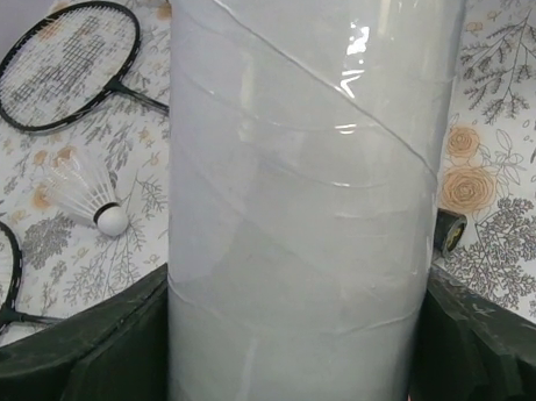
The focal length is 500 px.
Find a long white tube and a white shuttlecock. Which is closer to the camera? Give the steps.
Long white tube: at (317, 1), depth ≈ 7.9 cm
White shuttlecock: at (78, 186), depth ≈ 50.1 cm
Comparison: 7.9 < 50.1
Closer: long white tube
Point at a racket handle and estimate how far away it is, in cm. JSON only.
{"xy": [115, 87], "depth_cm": 55.0}
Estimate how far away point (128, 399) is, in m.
0.090
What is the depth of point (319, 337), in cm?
9.2
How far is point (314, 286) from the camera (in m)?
0.090
